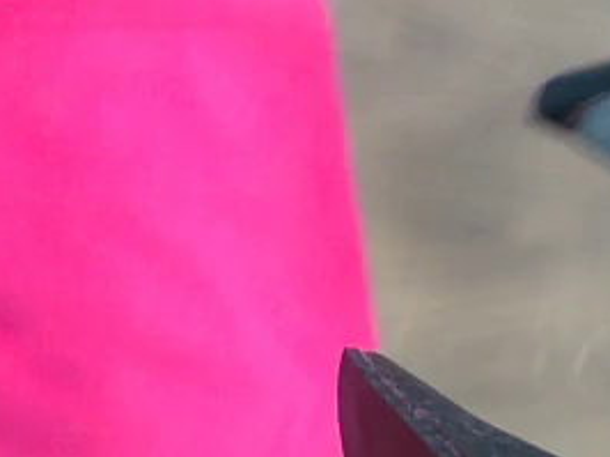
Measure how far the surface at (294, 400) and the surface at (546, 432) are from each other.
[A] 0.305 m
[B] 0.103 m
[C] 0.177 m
[C] 0.177 m
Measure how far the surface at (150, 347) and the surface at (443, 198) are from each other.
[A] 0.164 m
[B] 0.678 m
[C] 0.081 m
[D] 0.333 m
[A] 0.164 m
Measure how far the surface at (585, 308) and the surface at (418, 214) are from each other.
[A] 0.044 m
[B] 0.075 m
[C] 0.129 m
[C] 0.129 m
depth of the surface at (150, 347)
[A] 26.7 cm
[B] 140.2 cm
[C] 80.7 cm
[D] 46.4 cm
[A] 26.7 cm
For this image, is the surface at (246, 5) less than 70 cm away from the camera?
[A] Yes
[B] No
[A] Yes
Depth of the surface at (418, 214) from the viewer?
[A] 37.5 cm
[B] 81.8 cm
[A] 37.5 cm
